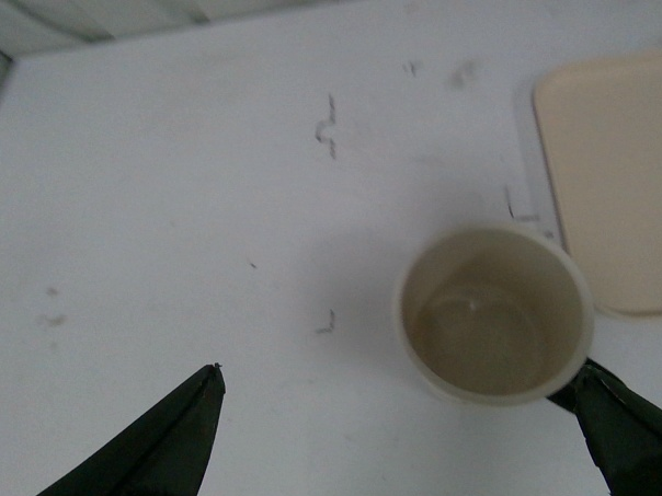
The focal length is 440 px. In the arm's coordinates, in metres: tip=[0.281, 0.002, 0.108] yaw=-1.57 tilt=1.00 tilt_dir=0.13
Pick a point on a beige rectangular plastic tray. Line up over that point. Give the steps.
Beige rectangular plastic tray: at (619, 119)
Going straight down, the gripper lands at: (418, 439)
Offset right in the picture ≈ 0.170 m
Offset up in the picture ≈ 0.233 m
Picture right, in the arm's axes = (cos(yaw), sin(yaw)) = (cos(-1.57), sin(-1.57)) = (0.001, -1.000)
Picture up, in the arm's axes = (-sin(yaw), cos(yaw)) = (1.000, 0.001)
Move = offset right · picture right + offset up · picture up = 0.170 · (0.001, -1.000) + 0.233 · (1.000, 0.001) = (0.233, -0.170) m
Goal = tip + move = (0.281, 0.002) + (0.233, -0.170) = (0.514, -0.168) m
Length of the move = √(0.233² + (-0.170)²) = 0.288 m
Lined up to begin with (within 0.02 m)? 0.288 ≥ 0.02, so no
